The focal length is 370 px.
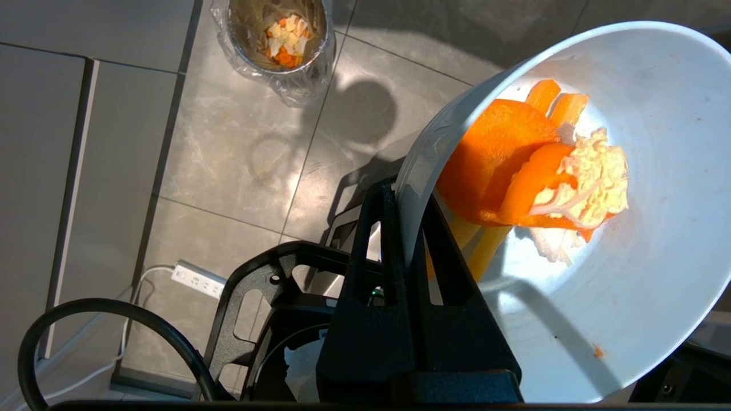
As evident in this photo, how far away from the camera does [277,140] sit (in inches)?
41.74

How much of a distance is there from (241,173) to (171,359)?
2.281 ft

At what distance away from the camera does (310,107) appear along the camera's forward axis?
40.96 inches

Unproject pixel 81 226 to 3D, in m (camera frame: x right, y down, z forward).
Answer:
(-0.545, 0.031, 0.699)

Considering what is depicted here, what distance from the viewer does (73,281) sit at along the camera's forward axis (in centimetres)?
73.5

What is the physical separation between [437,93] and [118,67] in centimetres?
76.8

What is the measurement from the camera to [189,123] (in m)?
1.024

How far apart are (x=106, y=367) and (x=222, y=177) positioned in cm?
64.4

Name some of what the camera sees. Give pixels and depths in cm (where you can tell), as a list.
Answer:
- scraps (530, 170)
- bin (279, 40): 93.0 cm
- grey tiled floor (228, 153): 106.0 cm
- bowl (577, 228)

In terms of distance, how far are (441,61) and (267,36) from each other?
471 mm

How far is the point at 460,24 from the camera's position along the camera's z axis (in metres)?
1.010

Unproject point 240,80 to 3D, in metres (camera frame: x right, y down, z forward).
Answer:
(-0.342, -0.355, 1.001)

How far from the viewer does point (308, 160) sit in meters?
1.086

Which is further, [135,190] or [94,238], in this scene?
[135,190]

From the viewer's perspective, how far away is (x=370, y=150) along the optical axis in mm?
1092

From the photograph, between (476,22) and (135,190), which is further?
(476,22)

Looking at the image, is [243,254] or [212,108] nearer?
[212,108]

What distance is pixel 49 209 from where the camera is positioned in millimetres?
596
